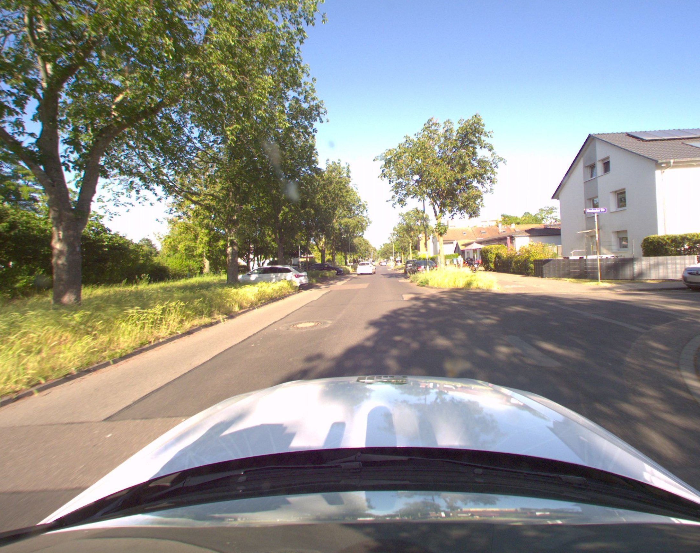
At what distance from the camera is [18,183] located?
2362 cm

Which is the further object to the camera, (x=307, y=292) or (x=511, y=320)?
(x=307, y=292)

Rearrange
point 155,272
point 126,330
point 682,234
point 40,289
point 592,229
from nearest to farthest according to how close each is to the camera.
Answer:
1. point 126,330
2. point 682,234
3. point 40,289
4. point 592,229
5. point 155,272

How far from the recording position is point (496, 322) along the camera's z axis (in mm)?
6692

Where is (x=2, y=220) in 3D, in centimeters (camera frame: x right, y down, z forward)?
(-1492, -243, 1479)

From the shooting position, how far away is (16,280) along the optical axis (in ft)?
51.6

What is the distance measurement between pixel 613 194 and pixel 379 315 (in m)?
22.2

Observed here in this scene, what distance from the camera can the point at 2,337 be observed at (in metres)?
5.97

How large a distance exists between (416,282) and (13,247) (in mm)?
20854

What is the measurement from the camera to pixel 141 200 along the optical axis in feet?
58.6

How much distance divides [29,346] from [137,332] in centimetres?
186

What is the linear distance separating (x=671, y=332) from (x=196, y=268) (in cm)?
3248

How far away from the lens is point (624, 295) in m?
9.50

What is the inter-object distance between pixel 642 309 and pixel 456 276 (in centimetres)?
800

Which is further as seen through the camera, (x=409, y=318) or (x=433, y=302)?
(x=433, y=302)

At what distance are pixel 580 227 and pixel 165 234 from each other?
35.4m

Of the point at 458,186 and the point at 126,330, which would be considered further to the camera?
the point at 458,186

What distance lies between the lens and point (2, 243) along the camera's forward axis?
49.6 feet

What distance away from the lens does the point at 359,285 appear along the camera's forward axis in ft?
64.1

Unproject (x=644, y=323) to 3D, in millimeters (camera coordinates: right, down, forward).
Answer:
(6053, 964, 5933)

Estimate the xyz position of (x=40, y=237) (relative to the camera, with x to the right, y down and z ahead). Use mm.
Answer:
(-14947, -1915, 16543)

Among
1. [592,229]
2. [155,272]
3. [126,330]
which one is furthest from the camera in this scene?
[155,272]

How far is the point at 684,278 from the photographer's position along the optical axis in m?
9.96
